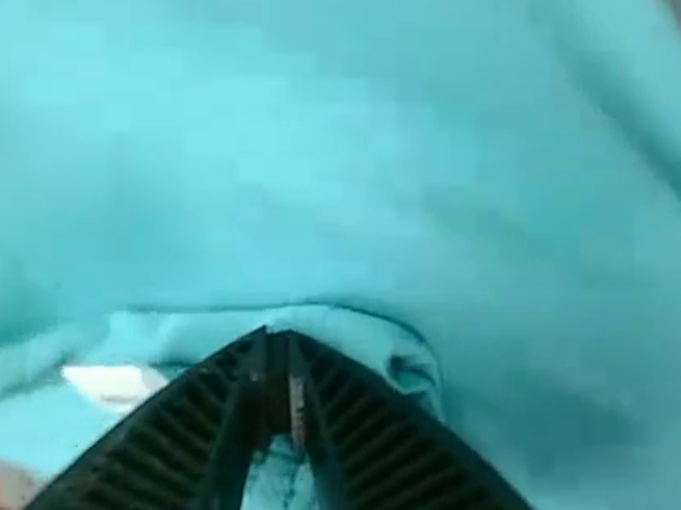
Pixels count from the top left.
Report the depth value at the spot at pixel (149, 325).
A) 15 centimetres
B) 7 centimetres
Answer: A
The spot at pixel (640, 56) is how far from the camera?
A) 9 centimetres
B) 4 centimetres
Answer: A
What distance separates the spot at pixel (379, 415) from the camera?
A) 11 centimetres
B) 5 centimetres
Answer: A
the depth at the spot at pixel (526, 294)?
A) 3 centimetres
B) 6 centimetres
C) 12 centimetres
D) 2 centimetres
Answer: C
Of the spot at pixel (228, 456) and the spot at pixel (503, 433), which is a longer way from the camera?
A) the spot at pixel (228, 456)
B) the spot at pixel (503, 433)
Answer: B
Would you say the spot at pixel (597, 12) sits under 20 centimetres away from the camera?
A) No
B) Yes
Answer: B
Distance from the spot at pixel (503, 433) to the spot at pixel (228, 456)?
A) 3 centimetres
B) 6 centimetres
Answer: B
